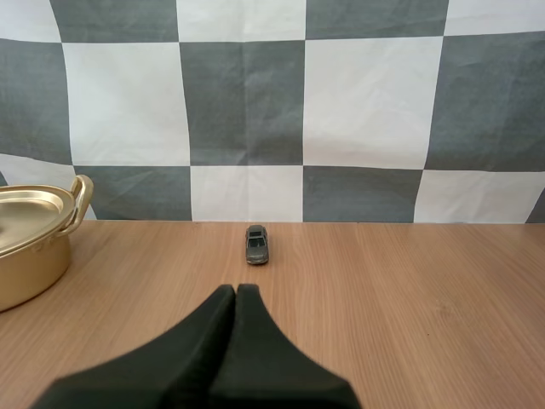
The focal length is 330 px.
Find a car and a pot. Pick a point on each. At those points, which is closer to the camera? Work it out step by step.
Car: at (256, 245), depth ≈ 38.0 cm
Pot: at (34, 242), depth ≈ 30.7 cm
Depths: 30.7 < 38.0
Answer: pot
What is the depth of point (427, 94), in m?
0.394
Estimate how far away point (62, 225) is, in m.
0.335
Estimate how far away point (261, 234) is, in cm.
39.5
